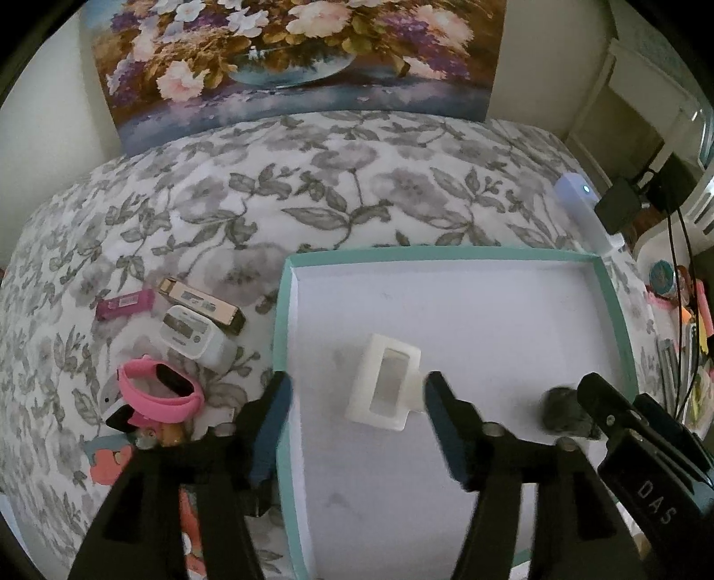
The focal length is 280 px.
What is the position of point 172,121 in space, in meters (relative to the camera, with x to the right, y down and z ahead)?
(-0.278, -0.281, 0.272)

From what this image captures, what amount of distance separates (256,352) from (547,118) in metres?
0.618

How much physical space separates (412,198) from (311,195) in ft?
0.307

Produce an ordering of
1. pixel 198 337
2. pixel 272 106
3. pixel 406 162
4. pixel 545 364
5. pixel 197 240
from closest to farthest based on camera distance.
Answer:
pixel 198 337 < pixel 545 364 < pixel 197 240 < pixel 406 162 < pixel 272 106

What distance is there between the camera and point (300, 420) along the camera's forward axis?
0.533 feet

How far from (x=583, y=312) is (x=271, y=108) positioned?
0.448m

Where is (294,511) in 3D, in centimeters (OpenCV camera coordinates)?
(-3.5, 11.7, 12.2)

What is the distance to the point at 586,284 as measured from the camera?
20.6 centimetres

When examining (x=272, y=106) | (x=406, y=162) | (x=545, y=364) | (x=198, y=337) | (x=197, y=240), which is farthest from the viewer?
(x=272, y=106)

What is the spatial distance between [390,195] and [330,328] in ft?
0.456

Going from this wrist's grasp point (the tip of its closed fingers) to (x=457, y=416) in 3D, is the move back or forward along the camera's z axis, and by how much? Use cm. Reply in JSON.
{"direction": "back", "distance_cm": 4.6}

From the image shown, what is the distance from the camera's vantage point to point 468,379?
6.83 inches

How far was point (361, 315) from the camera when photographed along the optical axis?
0.190 m

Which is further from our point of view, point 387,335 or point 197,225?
point 197,225

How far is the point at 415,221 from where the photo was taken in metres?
0.228

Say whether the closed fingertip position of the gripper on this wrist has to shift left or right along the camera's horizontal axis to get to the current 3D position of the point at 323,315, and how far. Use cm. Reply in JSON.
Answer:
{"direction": "left", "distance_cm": 2.2}

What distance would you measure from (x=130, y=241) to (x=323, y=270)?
0.235 metres

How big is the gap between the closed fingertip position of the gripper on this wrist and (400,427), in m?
0.042

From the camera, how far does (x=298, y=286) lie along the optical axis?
0.195m

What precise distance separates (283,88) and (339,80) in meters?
0.076

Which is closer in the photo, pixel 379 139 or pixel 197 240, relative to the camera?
pixel 197 240

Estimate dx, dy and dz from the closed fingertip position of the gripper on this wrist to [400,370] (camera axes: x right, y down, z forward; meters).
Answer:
(0.026, 0.001, 0.022)

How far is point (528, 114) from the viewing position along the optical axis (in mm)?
341

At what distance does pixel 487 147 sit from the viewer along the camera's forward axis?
11.30 inches

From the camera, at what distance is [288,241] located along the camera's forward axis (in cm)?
21.6

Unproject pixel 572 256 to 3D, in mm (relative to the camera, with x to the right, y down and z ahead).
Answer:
(200, -47, 192)

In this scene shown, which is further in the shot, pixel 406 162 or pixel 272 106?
pixel 272 106
